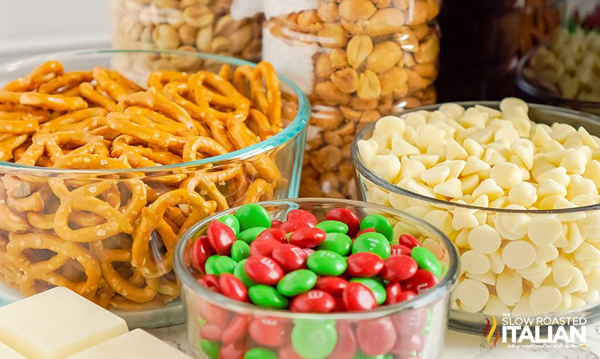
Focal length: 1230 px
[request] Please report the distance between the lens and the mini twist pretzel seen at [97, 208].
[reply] 0.424 metres.
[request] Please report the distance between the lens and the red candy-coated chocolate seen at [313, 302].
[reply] 0.370 metres.
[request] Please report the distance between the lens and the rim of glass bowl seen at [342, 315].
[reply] 0.363 metres.
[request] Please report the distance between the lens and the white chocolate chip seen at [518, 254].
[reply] 0.420 metres.
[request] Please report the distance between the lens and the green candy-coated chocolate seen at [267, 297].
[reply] 0.373 metres.
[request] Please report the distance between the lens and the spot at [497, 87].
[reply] 0.588 metres.
